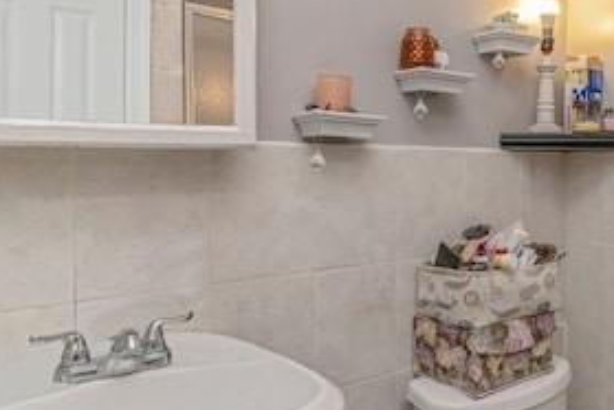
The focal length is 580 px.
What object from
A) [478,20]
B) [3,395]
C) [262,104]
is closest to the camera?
[3,395]

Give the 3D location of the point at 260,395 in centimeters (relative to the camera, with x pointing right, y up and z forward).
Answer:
(-6, -32, 109)

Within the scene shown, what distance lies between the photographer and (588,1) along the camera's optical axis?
1519mm

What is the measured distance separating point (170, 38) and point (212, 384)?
611 millimetres

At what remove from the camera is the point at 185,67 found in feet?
3.66

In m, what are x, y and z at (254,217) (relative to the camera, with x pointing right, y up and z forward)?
(-0.09, -0.02, 1.23)

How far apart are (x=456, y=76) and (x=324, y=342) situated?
672mm

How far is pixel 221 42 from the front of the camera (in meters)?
1.13

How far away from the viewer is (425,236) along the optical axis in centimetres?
142

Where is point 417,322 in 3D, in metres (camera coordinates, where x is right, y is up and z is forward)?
(0.28, -0.28, 1.41)

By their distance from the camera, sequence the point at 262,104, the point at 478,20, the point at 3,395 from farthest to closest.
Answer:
the point at 478,20, the point at 262,104, the point at 3,395

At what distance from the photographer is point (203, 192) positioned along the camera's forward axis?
119cm

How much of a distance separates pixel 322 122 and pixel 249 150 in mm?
155

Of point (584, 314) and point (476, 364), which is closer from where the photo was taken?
point (476, 364)

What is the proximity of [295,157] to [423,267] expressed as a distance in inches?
16.2

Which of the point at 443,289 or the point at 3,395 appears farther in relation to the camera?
the point at 443,289

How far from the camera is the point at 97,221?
3.67ft

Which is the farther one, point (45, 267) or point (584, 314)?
point (584, 314)

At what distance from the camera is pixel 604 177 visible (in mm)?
1480

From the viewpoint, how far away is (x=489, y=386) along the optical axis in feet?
4.18

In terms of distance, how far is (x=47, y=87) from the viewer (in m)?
1.02

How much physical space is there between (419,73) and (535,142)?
40 cm

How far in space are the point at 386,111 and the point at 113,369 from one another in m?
0.74
